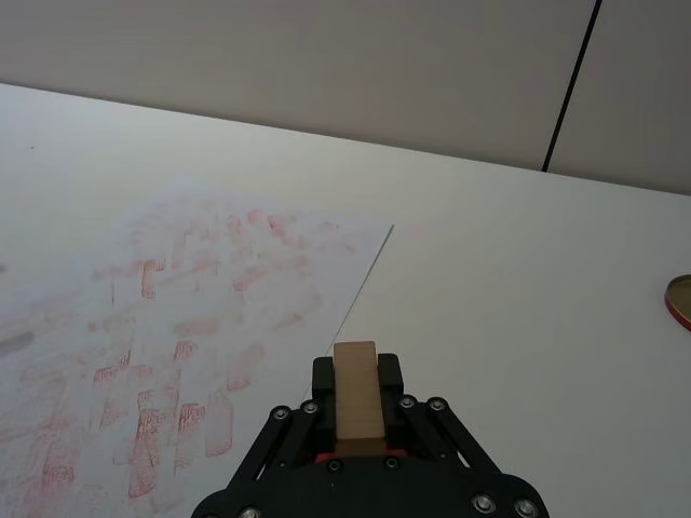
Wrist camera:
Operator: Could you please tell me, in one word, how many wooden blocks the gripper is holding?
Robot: One
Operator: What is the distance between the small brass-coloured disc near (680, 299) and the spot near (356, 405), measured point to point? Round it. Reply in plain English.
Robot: About 25 centimetres.
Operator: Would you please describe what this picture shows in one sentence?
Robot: A black gripper holds a tan wooden block over a white table, with a sheet of paper covered in reddish marks on the left and part of a round, gold-coloured object with a red rim at the right edge.
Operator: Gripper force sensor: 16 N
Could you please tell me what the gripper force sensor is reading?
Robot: The gripper force sensor is reading 16 N.
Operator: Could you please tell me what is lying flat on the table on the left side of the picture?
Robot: It is a white sheet of paper with reddish marks on it.
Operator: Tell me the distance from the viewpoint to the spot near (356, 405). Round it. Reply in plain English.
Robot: Close to 15 centimetres.
